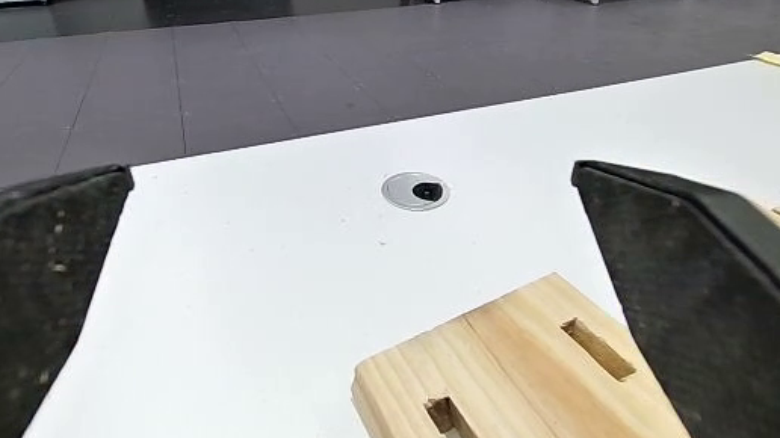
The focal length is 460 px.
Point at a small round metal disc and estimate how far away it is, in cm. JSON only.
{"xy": [398, 186], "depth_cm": 42.1}
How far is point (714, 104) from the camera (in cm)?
59.0
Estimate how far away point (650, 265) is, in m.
0.07
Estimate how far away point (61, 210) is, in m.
0.07
